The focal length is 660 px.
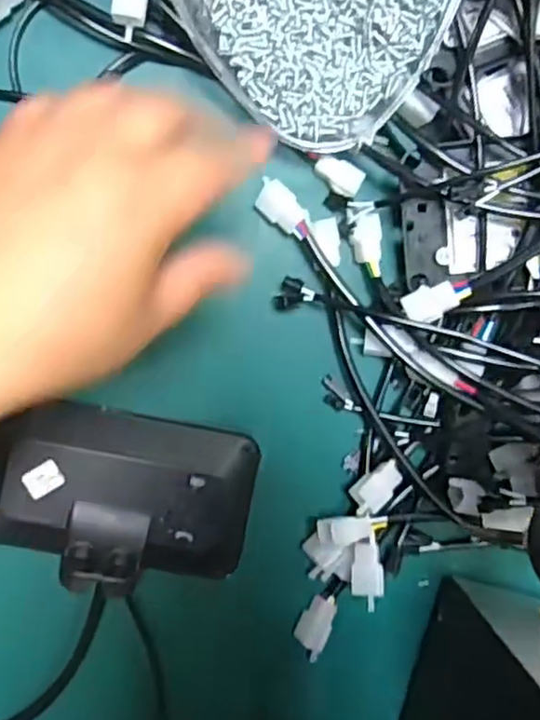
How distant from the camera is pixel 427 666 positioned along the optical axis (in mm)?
443

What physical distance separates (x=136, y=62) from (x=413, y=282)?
0.21m

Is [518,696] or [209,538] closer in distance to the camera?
[518,696]

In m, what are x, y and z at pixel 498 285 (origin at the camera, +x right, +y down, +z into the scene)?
(0.134, -0.044, 0.394)

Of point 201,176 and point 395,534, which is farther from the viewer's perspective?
point 395,534

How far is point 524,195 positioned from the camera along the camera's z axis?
0.38 m

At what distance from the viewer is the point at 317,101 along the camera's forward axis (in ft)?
1.19

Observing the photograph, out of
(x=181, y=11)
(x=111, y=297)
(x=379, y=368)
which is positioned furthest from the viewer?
(x=379, y=368)

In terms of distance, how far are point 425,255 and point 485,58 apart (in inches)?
4.54

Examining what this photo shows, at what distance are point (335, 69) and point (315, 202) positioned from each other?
0.08 m

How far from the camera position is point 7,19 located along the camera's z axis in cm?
36.2

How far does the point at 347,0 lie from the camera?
1.126ft

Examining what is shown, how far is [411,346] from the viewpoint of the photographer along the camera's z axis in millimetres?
397

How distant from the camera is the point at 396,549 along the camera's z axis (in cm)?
43.0

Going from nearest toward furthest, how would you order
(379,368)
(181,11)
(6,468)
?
(181,11) → (6,468) → (379,368)

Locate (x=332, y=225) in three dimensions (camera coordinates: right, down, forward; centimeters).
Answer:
(3.8, -8.1, 39.7)

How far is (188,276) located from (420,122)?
0.22 m

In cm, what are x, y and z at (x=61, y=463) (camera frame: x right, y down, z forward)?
(-12.1, 6.0, 38.2)

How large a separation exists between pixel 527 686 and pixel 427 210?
25.2 cm

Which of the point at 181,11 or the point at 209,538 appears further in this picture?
the point at 209,538

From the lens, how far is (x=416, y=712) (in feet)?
1.46

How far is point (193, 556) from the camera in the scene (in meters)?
0.40

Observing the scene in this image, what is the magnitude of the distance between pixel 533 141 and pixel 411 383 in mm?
158
